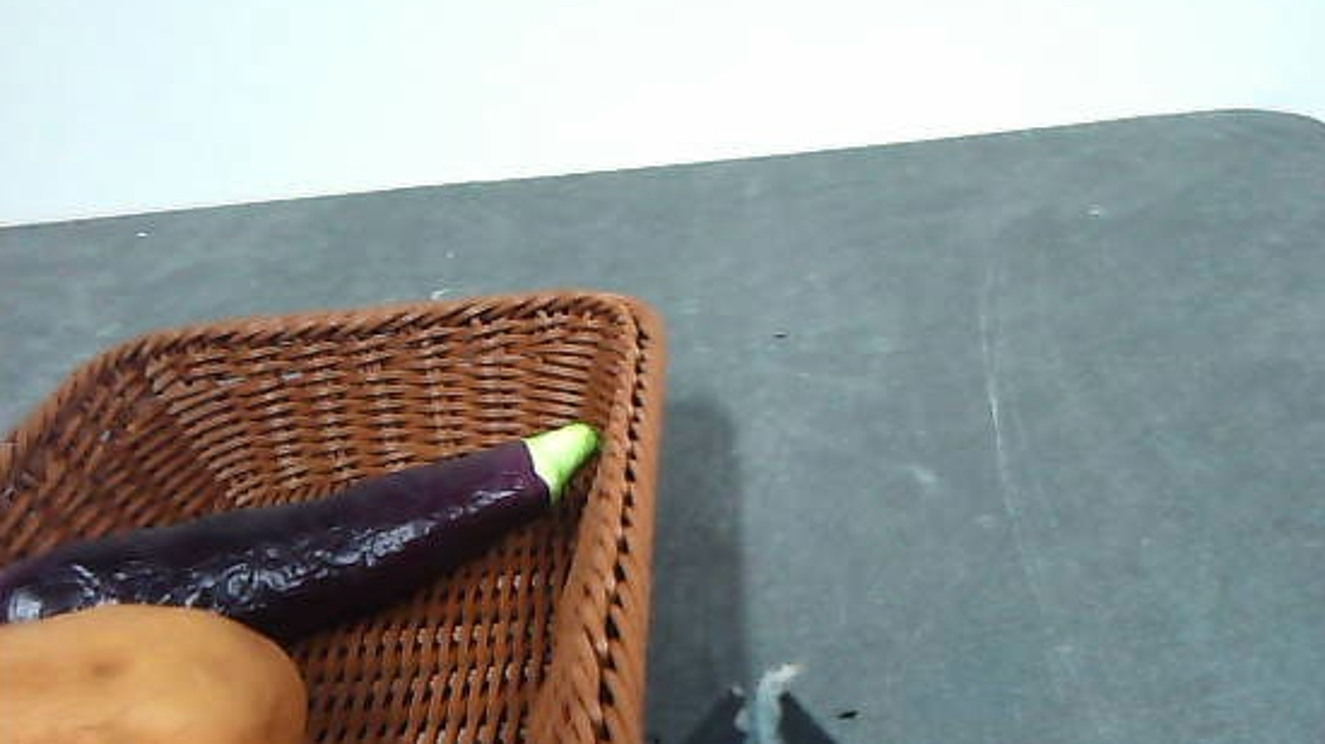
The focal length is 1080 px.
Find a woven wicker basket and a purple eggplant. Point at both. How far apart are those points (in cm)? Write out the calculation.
Woven wicker basket: at (475, 718), depth ≈ 28.6 cm
Purple eggplant: at (287, 569), depth ≈ 29.3 cm
Gap across the image ≈ 6.5 cm
Depth gap = 29.3 − 28.6 = 0.7 cm
Distance = √(gap across the image² + depth gap²) = √(6.5² + 0.7²) = 6.5 cm
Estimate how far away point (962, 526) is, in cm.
36.0
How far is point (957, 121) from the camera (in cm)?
70.1
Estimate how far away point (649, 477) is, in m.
0.288
